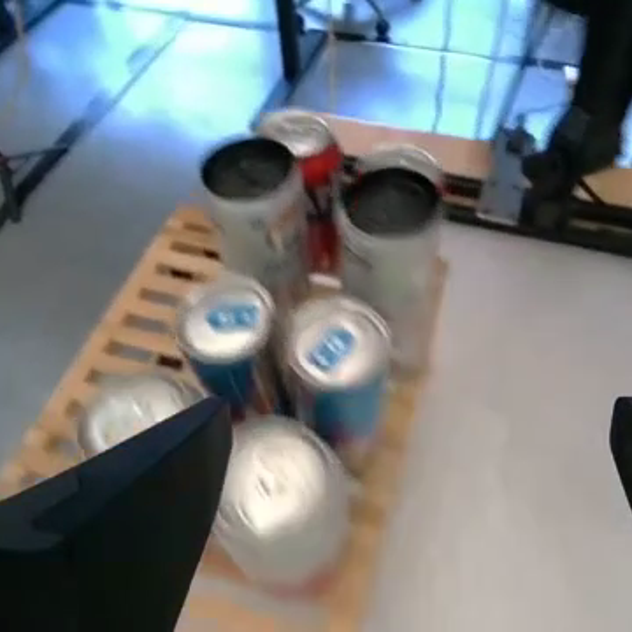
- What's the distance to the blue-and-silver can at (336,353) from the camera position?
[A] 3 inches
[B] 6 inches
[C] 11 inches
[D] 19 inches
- [C] 11 inches
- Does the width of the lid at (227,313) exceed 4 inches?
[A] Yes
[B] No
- [B] No
